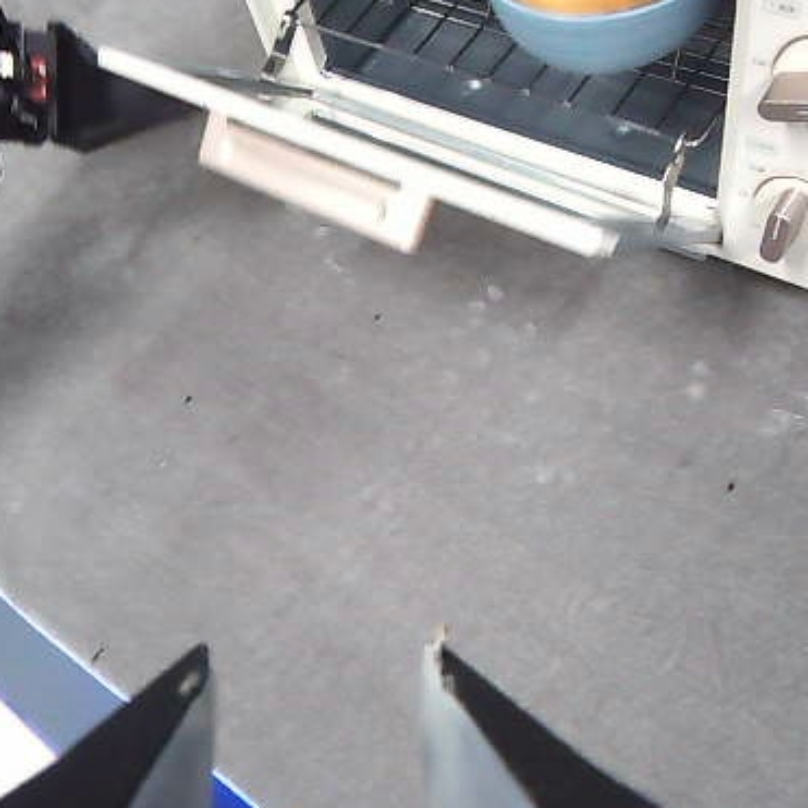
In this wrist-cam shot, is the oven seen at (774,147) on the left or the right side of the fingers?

right

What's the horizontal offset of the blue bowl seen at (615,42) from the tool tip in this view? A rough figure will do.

right: 13 centimeters

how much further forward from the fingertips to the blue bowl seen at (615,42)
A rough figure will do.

~35 centimeters

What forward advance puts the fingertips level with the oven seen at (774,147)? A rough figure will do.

~32 centimeters

